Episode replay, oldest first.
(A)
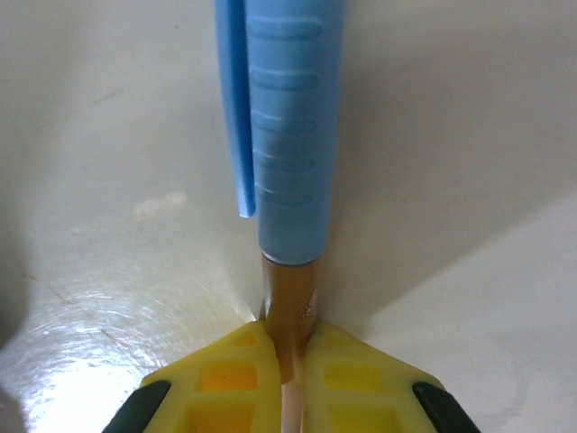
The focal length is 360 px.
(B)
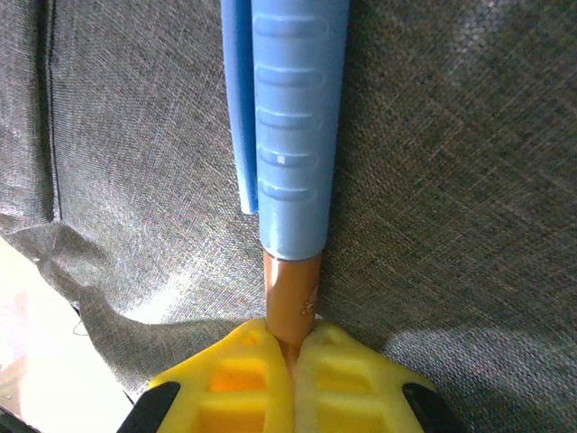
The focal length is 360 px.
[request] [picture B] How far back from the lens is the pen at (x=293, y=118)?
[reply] 5.5 cm.
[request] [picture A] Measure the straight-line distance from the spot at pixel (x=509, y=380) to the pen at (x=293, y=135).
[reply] 10.4 cm.
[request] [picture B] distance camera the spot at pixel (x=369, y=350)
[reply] 7.6 cm.
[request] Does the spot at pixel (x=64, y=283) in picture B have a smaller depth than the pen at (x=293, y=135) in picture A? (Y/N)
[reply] N.
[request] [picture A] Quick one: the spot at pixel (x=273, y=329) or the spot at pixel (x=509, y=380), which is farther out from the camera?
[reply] The spot at pixel (x=509, y=380).
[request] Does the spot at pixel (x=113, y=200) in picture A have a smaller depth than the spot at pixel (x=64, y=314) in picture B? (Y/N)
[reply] Y.
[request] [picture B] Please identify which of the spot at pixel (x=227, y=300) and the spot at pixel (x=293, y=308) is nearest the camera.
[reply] The spot at pixel (x=293, y=308).
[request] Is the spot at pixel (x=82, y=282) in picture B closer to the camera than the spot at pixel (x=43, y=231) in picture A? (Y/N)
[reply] N.
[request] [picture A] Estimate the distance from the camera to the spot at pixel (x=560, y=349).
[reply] 9.7 cm.
